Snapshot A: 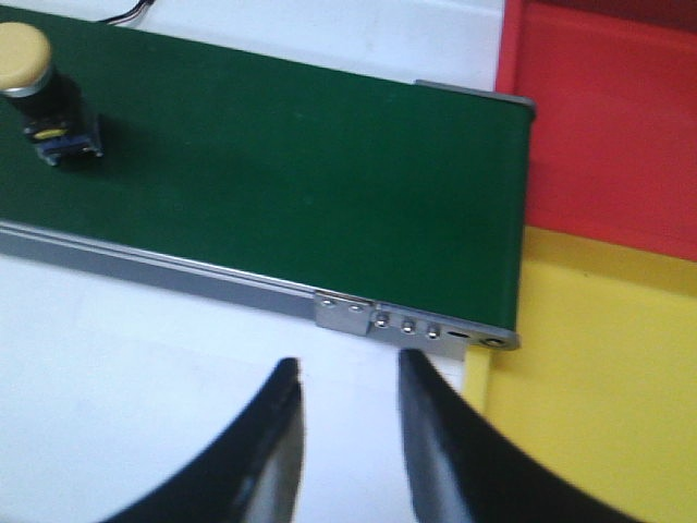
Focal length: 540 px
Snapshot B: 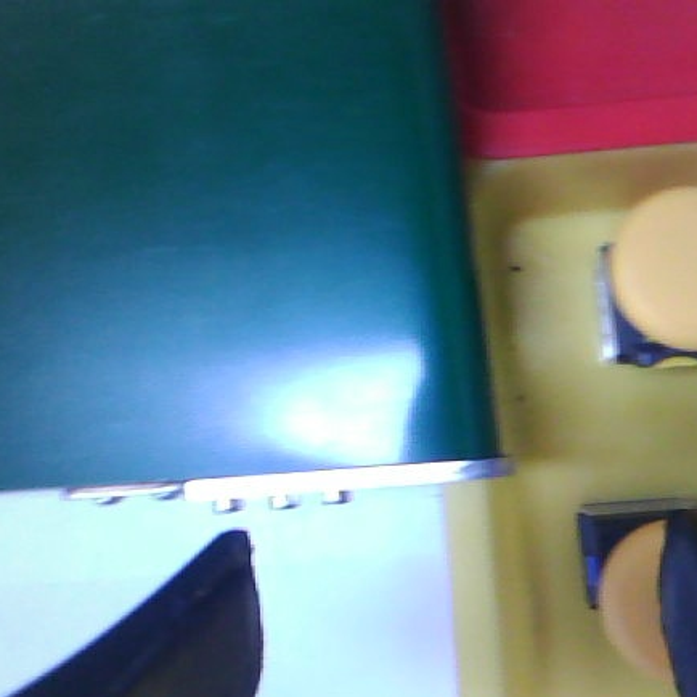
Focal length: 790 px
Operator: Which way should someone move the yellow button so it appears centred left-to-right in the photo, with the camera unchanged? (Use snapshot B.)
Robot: left
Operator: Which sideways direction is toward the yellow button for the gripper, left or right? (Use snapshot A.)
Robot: left
